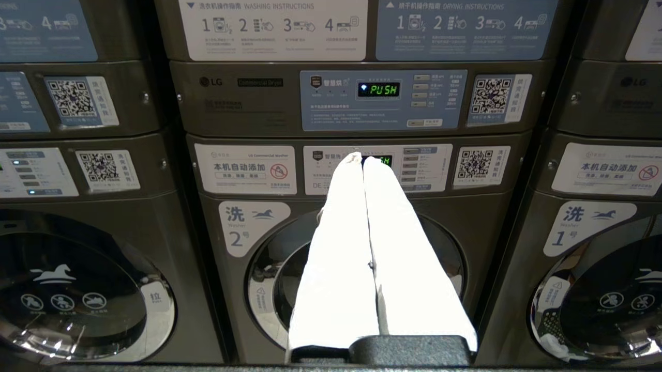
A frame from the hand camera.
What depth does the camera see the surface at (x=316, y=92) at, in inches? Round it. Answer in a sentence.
Along the camera's viewing axis, the surface at (x=316, y=92) is 23 inches out.

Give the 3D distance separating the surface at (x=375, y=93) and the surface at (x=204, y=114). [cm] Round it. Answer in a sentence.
Between the surface at (x=375, y=93) and the surface at (x=204, y=114), the distance is 30 centimeters.

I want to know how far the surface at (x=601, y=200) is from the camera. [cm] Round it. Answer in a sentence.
Seen from the camera, the surface at (x=601, y=200) lies at a depth of 69 centimeters.

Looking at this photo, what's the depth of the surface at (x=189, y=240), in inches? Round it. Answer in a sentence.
The surface at (x=189, y=240) sits 31 inches from the camera.

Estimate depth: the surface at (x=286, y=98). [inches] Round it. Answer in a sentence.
Along the camera's viewing axis, the surface at (x=286, y=98) is 23 inches out.

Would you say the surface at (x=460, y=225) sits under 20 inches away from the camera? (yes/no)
No

